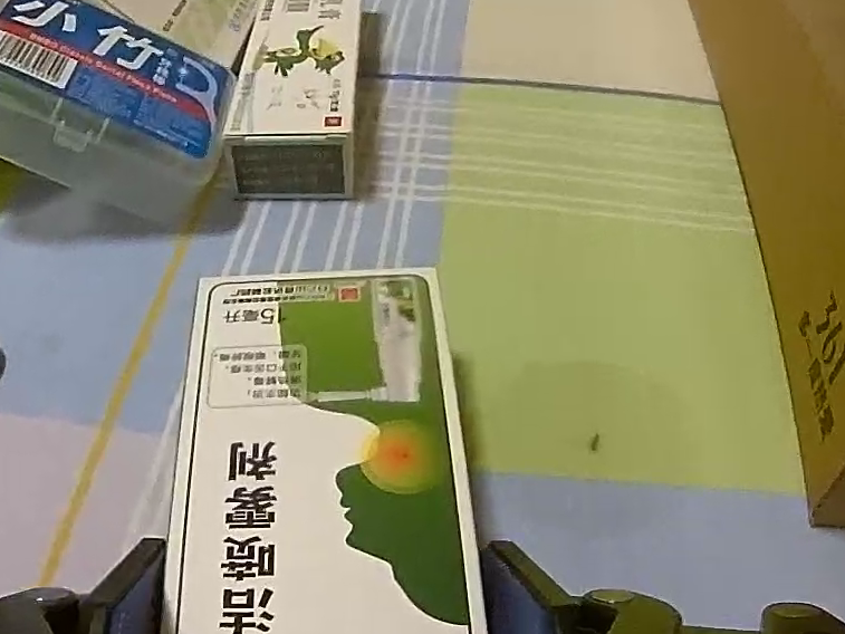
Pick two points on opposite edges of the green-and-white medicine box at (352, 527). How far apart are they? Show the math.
True size ≈ 4.9 cm
Endpoints: (166, 532), (474, 524)
Size in the image = √((474 - 166)² + (532 - 524)²) = 308 px
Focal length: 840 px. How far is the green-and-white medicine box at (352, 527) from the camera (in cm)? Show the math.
Distance from the camera = focal length × true size / size in the image = 840 × 4.9 / 308 = 13.4 cm
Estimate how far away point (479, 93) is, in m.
0.293
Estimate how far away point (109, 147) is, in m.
0.227
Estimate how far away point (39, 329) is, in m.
0.228
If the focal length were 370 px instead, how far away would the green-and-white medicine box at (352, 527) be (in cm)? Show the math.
Distance from the camera = focal length × true size / size in the image = 370 × 4.9 / 308 = 5.9 cm
